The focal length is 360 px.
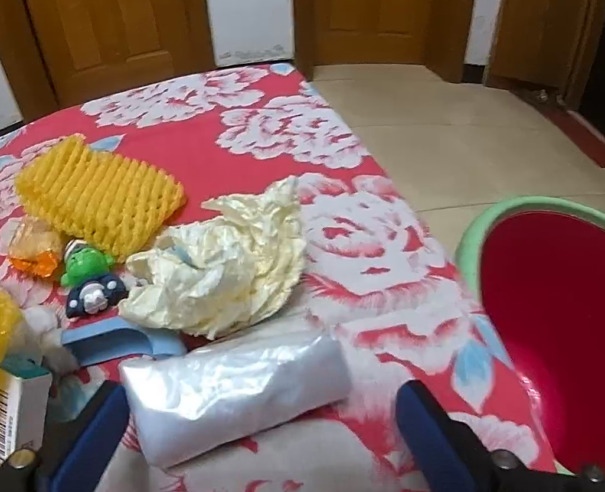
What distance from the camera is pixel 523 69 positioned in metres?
1.768

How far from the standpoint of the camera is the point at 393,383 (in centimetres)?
12.8

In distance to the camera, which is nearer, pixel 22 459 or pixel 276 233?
pixel 22 459

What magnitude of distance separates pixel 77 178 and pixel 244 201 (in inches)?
3.72

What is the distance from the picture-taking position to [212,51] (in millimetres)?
1427

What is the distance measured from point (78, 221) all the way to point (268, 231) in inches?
3.64

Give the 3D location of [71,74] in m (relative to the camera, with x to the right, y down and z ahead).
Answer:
(-1.167, -0.948, 1.468)

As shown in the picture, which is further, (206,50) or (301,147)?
(206,50)

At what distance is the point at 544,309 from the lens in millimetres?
332

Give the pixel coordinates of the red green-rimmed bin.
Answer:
(584, 336)

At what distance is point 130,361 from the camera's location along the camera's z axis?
0.338ft

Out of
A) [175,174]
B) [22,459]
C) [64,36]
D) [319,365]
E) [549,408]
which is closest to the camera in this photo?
[22,459]

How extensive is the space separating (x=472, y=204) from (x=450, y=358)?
1.080 m

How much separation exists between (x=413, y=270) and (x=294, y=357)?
0.085 m

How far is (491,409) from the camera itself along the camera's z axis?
119 millimetres

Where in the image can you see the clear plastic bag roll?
(235, 395)

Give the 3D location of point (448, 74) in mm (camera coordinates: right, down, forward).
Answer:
(849, -988, 1787)

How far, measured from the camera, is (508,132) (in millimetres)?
1465

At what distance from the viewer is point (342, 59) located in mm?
1823
